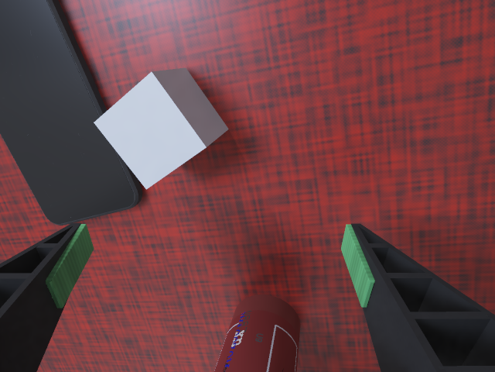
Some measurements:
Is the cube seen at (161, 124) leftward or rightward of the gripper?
left

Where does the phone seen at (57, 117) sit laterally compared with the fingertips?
left by 10 cm

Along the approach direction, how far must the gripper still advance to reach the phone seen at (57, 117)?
~8 cm

